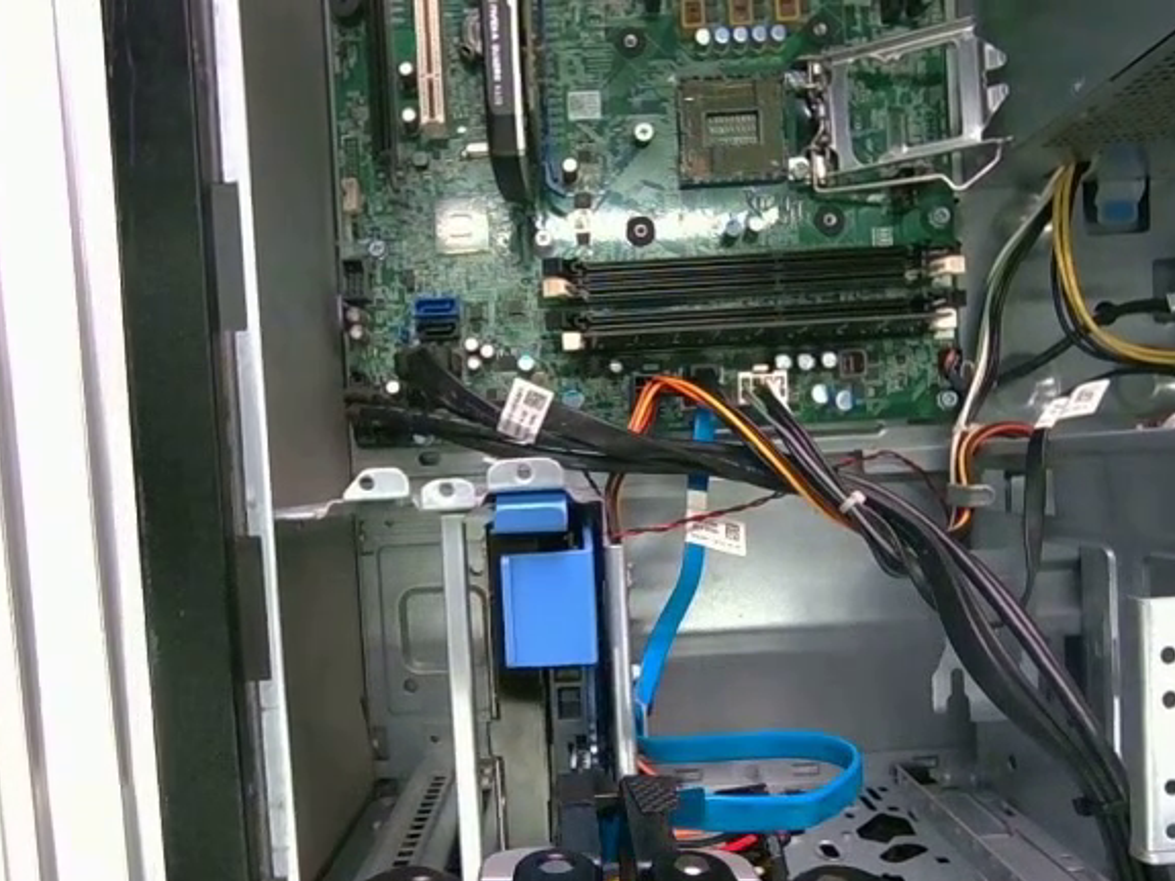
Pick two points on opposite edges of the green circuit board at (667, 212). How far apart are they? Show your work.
True size ≈ 24.4 cm
Endpoints: (340, 212), (953, 212)
Apparent size = 953 - 340 = 613 px
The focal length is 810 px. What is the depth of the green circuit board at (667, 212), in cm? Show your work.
Depth = focal length · true size / apparent size = 810 · 24.4 / 613 = 32.2 cm
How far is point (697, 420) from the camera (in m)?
0.290
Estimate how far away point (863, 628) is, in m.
0.345
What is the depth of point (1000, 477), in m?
0.294
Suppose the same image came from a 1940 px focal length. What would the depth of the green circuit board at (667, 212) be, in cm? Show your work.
Depth = focal length · true size / apparent size = 1940 · 24.4 / 613 = 77.2 cm
